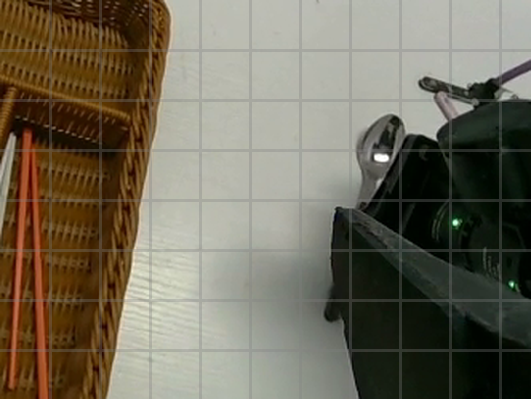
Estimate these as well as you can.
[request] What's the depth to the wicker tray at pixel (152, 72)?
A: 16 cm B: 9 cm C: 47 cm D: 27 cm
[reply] C
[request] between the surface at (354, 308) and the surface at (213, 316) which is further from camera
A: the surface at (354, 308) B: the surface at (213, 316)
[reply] B
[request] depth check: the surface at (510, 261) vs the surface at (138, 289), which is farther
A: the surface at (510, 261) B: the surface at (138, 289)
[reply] B
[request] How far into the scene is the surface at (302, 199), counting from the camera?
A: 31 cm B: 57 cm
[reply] B
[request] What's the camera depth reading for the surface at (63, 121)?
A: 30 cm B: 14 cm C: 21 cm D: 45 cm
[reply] D
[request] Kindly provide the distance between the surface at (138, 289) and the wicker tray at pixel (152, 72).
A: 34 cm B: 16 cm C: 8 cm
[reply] B
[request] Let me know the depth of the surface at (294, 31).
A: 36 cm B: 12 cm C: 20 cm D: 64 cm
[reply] D
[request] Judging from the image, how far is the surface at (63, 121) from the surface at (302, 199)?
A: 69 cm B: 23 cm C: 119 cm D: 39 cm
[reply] B
